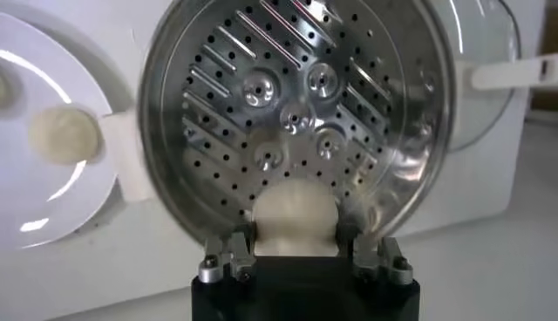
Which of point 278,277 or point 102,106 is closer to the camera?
point 278,277

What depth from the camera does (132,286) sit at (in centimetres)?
48.6

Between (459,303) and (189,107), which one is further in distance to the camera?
(459,303)

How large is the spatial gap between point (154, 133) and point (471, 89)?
1.850 ft

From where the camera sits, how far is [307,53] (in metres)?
0.31

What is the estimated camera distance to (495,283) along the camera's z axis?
0.48 metres

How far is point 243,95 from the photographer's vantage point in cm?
30.5

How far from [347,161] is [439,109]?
11.4 cm

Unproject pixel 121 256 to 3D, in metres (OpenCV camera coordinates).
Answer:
(-0.262, 0.152, 0.469)

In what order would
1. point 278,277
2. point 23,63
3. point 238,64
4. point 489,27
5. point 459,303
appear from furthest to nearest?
1. point 489,27
2. point 459,303
3. point 23,63
4. point 238,64
5. point 278,277

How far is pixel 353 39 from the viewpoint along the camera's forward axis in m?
0.32

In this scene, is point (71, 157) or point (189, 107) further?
point (71, 157)

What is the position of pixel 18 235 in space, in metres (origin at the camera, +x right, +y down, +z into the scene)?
(-0.379, 0.104, 0.413)

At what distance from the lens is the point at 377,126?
354 millimetres

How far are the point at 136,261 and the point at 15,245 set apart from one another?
0.531ft

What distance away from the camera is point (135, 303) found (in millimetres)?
495

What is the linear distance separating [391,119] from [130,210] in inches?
16.03

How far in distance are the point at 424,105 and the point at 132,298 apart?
0.54 meters

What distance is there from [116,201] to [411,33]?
1.497 ft

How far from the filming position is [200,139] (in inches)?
12.07

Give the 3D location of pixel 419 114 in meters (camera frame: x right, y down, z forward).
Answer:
(0.157, -0.056, 0.329)

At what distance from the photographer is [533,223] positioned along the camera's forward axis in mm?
644

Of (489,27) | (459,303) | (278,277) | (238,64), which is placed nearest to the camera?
(278,277)
